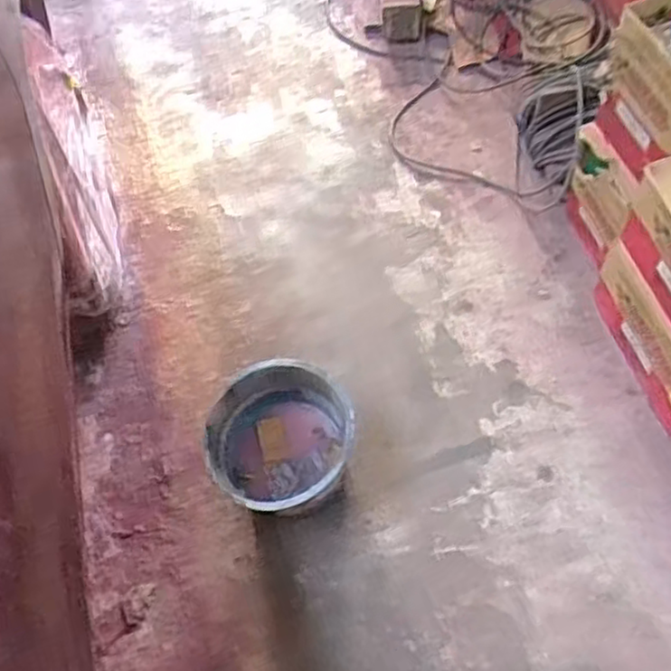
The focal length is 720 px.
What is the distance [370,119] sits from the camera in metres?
1.600

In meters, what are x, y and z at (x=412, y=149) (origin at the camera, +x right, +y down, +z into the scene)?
(0.171, -0.412, 1.598)

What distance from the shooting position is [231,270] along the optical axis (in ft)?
5.258

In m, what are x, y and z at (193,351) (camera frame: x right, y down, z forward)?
(-0.302, 0.034, 1.520)

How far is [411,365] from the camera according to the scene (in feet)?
4.728

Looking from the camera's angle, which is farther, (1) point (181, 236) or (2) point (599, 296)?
(1) point (181, 236)

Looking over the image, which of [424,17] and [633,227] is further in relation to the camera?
[424,17]

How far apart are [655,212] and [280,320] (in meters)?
0.755

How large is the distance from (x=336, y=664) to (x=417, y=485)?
346mm

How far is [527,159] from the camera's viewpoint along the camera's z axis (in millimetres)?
1479

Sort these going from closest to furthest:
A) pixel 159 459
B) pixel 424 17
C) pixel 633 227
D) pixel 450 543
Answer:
pixel 633 227, pixel 450 543, pixel 159 459, pixel 424 17

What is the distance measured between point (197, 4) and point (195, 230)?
58.6cm

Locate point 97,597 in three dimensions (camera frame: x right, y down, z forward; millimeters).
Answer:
(-446, 490, 1341)

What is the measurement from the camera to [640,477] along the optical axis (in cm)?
127.6

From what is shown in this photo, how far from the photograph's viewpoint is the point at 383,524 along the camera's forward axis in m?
1.350

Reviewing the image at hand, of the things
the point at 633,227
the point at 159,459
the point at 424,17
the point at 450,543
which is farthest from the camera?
the point at 424,17

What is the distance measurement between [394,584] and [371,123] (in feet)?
3.177

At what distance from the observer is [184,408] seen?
4.874ft

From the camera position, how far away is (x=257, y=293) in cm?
156.9

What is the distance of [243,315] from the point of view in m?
1.565

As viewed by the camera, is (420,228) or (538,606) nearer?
(538,606)

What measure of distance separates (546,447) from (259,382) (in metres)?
0.551

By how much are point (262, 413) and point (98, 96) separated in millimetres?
937
